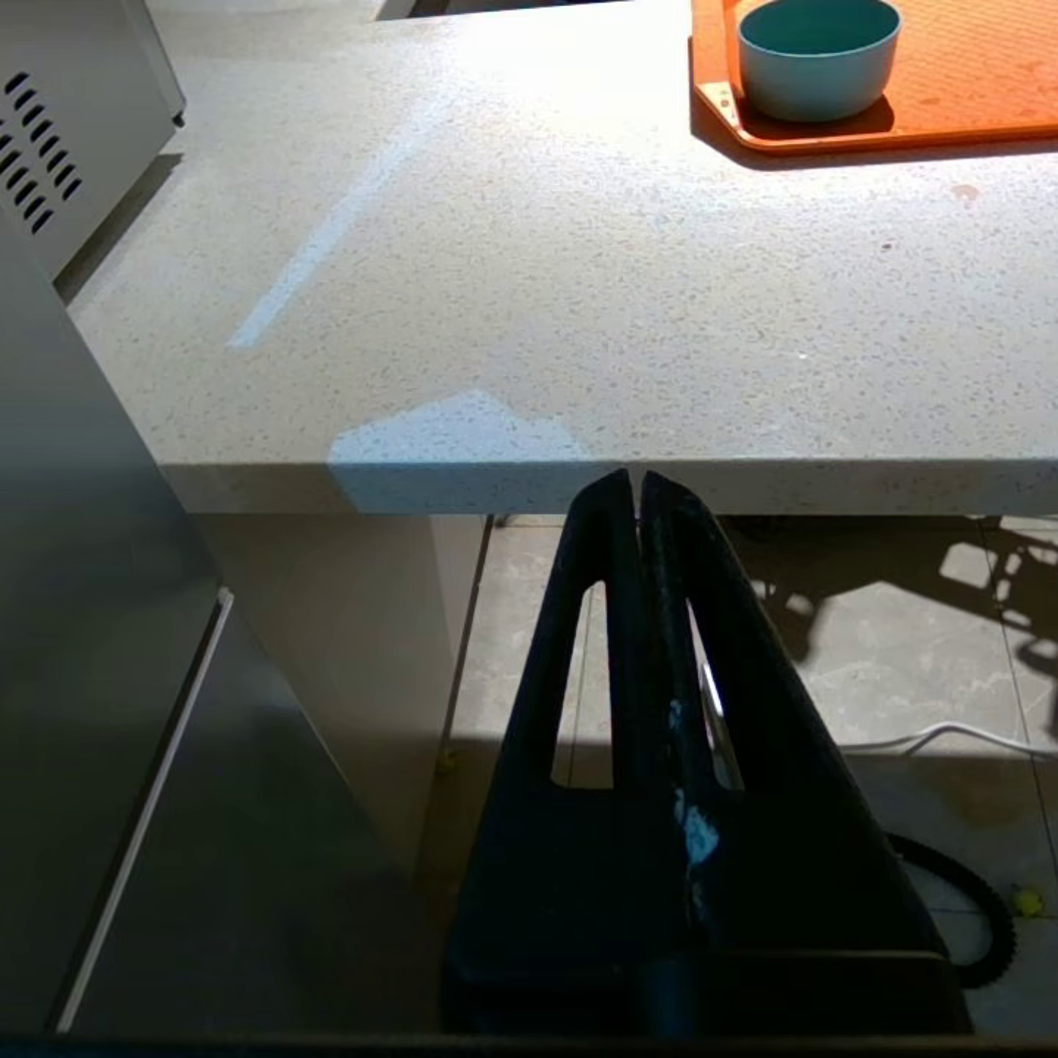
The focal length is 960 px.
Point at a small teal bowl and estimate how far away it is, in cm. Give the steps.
Location: (791, 83)
Edges: (741, 60), (892, 60)
Size in the image = 892 - 741 = 151 px
Real size ~ 9.9 cm
Distance from the camera = focal length * real size / size in the image = 960 * 9.9 / 151 = 62.9 cm
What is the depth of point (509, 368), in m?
0.524
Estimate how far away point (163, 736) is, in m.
0.428
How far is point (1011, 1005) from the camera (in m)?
1.000
